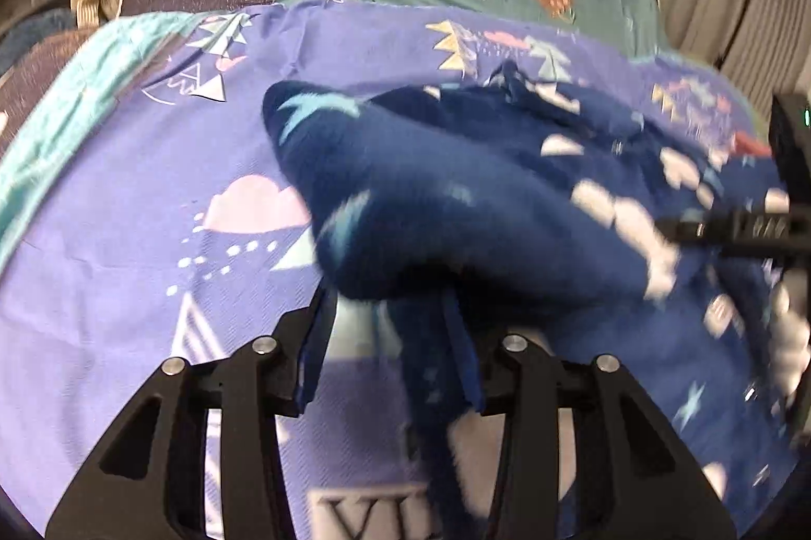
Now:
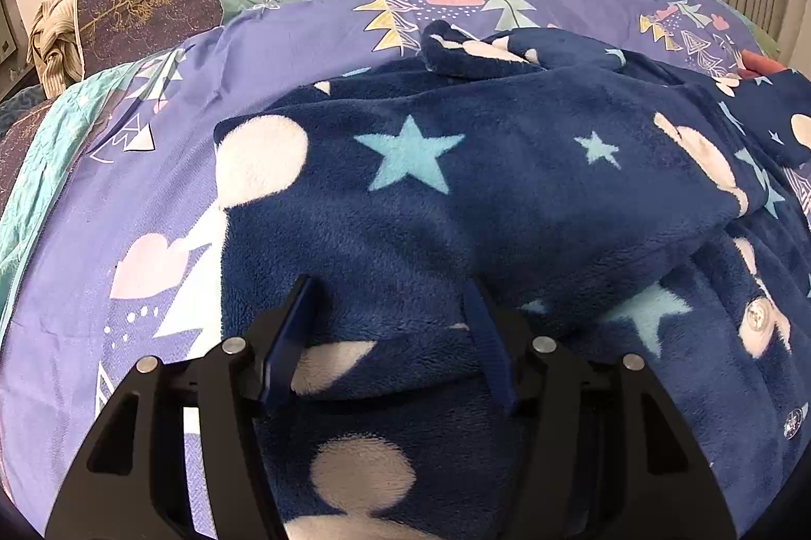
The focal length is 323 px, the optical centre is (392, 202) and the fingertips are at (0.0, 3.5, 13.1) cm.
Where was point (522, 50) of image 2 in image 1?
[569, 99]
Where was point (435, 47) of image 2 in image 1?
[519, 85]
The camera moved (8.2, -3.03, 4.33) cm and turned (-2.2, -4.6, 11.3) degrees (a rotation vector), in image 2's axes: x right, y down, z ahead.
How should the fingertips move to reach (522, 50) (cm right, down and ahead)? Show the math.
Match in image 1: (569, 99)
Lens distortion: too large to triangulate
Estimated depth ≈ 26.5 cm
Right of the camera ≈ 12.5 cm
Down from the camera ≈ -14.6 cm
Offset = (right, down, depth) - fingertips = (12.5, -14.6, 26.5) - (0.0, 3.5, 13.1) = (12.5, -18.1, 13.4) cm
Between the fingers? no
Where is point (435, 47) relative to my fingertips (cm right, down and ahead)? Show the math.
Match in image 1: (519, 85)
Lens distortion: too large to triangulate
Estimated depth ≈ 20.2 cm
Right of the camera ≈ 2.9 cm
Down from the camera ≈ -10.6 cm
Offset = (right, down, depth) - fingertips = (2.9, -10.6, 20.2) - (0.0, 3.5, 13.1) = (2.9, -14.1, 7.1) cm
Between the fingers? no
